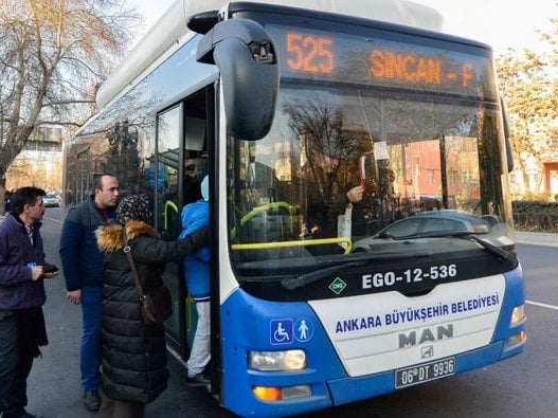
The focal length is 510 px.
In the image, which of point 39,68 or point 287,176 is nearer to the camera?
point 287,176

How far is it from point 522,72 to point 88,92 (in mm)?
23539

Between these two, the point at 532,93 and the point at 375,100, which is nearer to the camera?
the point at 375,100

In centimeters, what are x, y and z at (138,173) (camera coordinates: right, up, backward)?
(-128, 33, -472)

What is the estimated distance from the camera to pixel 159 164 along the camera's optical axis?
4192mm

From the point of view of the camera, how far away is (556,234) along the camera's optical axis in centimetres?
1842

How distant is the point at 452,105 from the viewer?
3.55 metres

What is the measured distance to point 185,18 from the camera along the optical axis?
12.4ft

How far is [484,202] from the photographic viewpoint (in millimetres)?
3652

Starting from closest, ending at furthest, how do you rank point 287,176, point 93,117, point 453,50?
point 287,176 → point 453,50 → point 93,117

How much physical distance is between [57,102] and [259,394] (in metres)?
30.6

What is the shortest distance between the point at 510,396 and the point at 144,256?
10.2 ft

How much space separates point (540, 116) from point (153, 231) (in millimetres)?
25600

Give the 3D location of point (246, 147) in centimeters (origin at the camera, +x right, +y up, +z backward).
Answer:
(-19, 35, -296)

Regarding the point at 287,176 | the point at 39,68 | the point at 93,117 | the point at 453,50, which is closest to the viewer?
the point at 287,176

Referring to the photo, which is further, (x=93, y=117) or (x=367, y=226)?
(x=93, y=117)

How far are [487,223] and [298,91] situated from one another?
169 cm

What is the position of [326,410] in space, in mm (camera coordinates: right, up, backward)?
(362, -1521, -3859)

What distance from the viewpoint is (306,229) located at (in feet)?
9.98

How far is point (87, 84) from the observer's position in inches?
1175

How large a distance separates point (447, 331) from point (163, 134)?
8.48 ft

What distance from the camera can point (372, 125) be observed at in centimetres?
325

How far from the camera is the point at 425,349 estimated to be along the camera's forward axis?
3231 mm
